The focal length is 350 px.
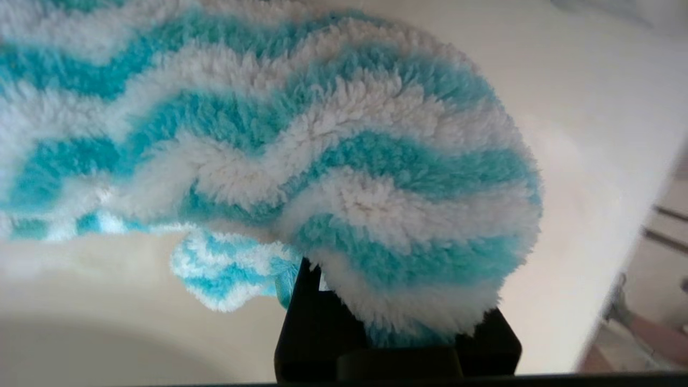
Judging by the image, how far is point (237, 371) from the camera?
339 mm

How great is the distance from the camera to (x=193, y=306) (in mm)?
316

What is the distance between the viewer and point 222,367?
0.33 metres

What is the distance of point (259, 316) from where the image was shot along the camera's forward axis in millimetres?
323

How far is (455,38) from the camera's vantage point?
0.26 m

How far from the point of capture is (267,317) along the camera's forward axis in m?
0.32

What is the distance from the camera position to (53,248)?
27.7cm
